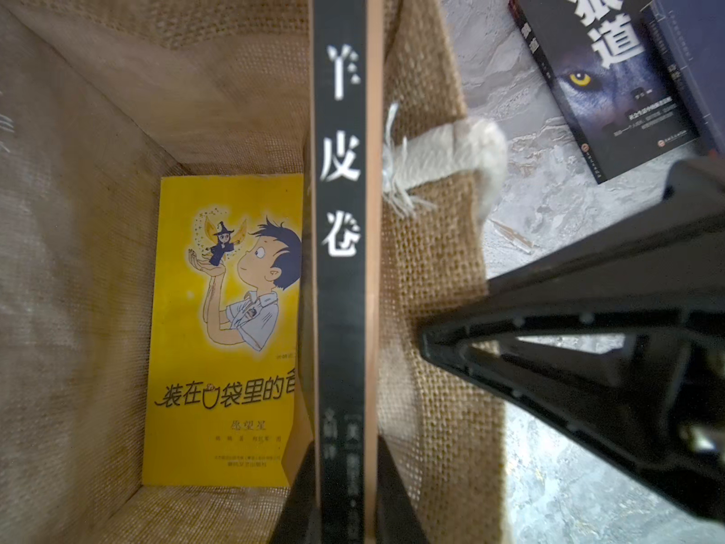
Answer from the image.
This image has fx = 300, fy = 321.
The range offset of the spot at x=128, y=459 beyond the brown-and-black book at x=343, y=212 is 13.7 cm.
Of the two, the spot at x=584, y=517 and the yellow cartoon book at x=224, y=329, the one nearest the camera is the yellow cartoon book at x=224, y=329.
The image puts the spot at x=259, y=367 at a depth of 22.0 cm.
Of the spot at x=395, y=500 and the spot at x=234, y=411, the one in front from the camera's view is the spot at x=395, y=500.
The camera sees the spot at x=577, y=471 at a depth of 30.1 cm.
